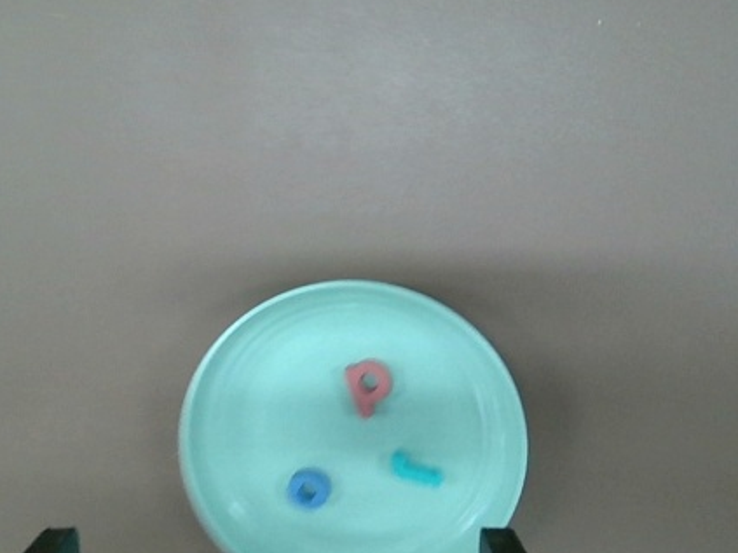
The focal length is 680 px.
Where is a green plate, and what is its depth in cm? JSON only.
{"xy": [344, 510], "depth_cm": 41.5}
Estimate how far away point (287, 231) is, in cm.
39.3
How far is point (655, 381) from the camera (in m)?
0.39
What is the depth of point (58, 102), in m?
0.39
